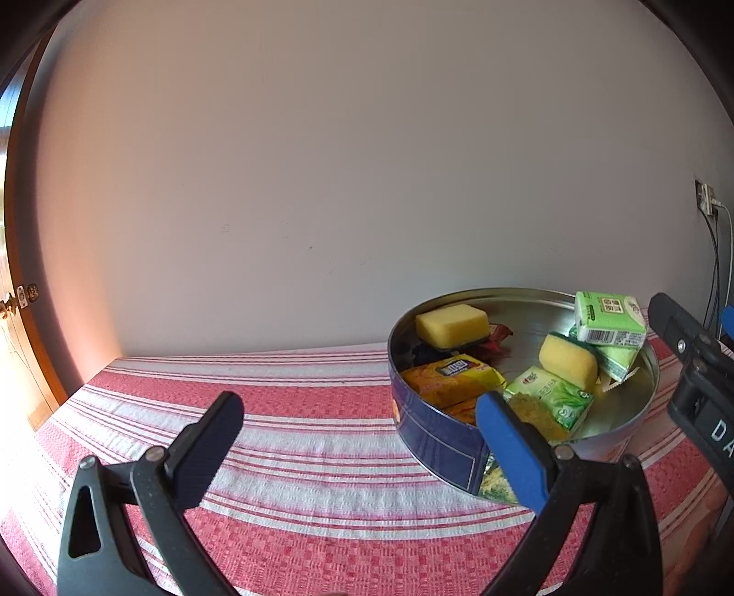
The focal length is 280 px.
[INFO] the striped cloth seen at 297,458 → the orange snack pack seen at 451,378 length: 144 millimetres.
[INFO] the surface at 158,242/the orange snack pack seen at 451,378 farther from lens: The surface at 158,242.
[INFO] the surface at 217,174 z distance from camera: 316 millimetres.
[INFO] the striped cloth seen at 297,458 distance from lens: 209 millimetres.
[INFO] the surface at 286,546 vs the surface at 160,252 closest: The surface at 286,546.
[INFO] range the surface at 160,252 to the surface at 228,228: 140 millimetres.
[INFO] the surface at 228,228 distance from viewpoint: 345 millimetres.
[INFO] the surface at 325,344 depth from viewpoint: 401 millimetres.
